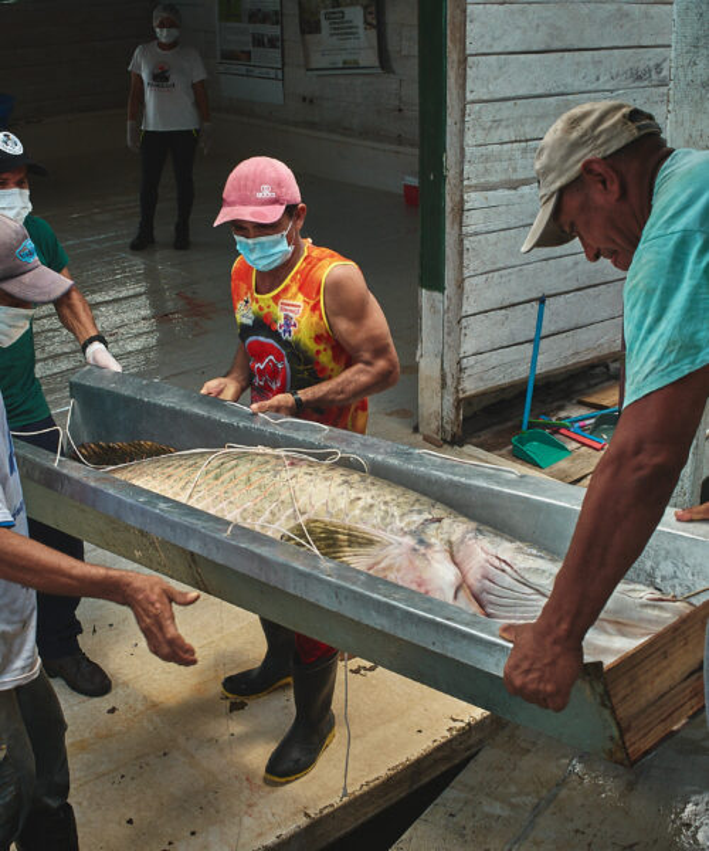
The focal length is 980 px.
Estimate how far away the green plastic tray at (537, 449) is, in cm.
498.8
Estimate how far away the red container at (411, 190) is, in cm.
1013.3
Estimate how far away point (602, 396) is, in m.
5.697
